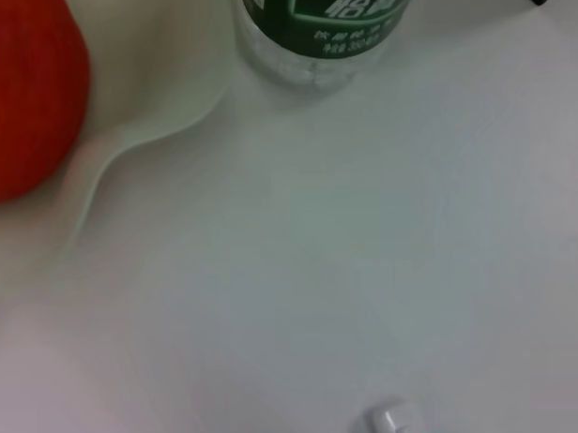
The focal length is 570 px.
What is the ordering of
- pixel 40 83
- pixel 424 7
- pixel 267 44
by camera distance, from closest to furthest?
1. pixel 40 83
2. pixel 267 44
3. pixel 424 7

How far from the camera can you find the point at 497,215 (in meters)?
0.22

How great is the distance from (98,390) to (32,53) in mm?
111

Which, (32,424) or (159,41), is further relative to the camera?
(159,41)

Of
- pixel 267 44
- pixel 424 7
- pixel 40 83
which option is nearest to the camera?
pixel 40 83

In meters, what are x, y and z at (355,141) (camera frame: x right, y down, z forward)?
(0.026, -0.029, 0.224)

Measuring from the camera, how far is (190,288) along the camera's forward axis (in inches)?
8.08

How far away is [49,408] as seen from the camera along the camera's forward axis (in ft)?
0.63

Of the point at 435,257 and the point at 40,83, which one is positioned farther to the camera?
the point at 435,257

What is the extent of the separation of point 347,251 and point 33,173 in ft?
0.37

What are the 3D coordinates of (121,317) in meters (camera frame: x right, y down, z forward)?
(-0.059, 0.035, 0.201)

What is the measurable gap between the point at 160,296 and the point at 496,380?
0.12 meters

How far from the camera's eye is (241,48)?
9.02 inches

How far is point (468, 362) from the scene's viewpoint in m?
0.21

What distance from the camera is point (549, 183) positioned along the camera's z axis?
22.8 centimetres

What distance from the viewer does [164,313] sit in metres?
0.20

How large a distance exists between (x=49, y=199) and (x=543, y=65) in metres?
0.20

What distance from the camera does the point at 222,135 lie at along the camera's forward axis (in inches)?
8.65

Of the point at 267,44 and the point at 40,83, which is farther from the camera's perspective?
the point at 267,44

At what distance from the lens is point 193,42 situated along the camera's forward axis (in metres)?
0.23

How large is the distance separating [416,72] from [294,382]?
0.13 metres

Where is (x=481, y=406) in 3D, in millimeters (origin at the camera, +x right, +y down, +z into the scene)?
(68, 67, 205)
